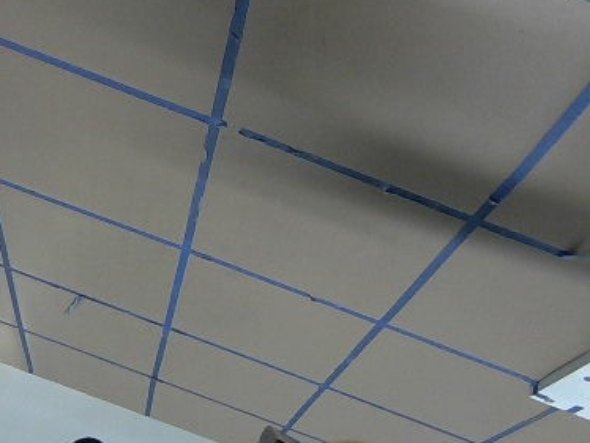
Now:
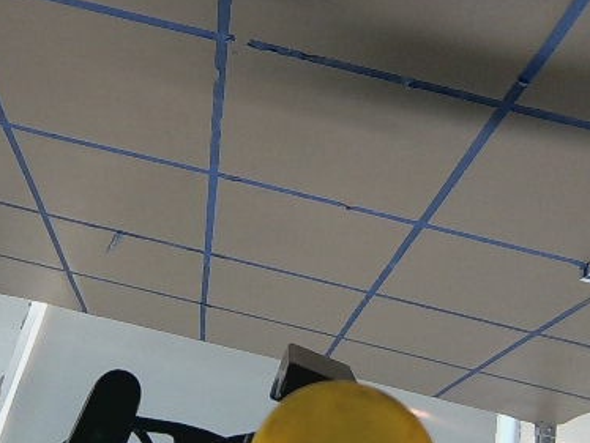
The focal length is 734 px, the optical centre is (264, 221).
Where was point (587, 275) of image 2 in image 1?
[537, 392]
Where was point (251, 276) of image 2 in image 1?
[207, 356]
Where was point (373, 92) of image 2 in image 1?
[351, 192]
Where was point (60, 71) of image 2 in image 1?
[51, 133]
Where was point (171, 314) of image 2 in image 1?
[119, 385]
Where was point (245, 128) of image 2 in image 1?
[223, 210]
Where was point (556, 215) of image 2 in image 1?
[512, 330]
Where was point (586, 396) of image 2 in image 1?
out of view
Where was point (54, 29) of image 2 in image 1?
[53, 92]
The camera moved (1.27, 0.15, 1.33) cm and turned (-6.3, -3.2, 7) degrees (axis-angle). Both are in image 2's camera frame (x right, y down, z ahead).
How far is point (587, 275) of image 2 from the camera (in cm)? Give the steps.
Same point in image 1: (537, 392)
Lens distortion: small
Without the rotation = (537, 392) rotated by (6.3, 3.2, -7) degrees = (594, 275)
Parallax in x = 594 - 587 = 7 px, too small to triangulate
Depth ≈ 81.4 cm
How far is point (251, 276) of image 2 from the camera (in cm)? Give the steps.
Same point in image 1: (207, 356)
Lens distortion: small
Without the rotation = (207, 356) rotated by (6.3, 3.2, -7) degrees = (260, 277)
Parallax in x = 260 - 251 = 9 px, too small to triangulate
Depth ≈ 107.0 cm
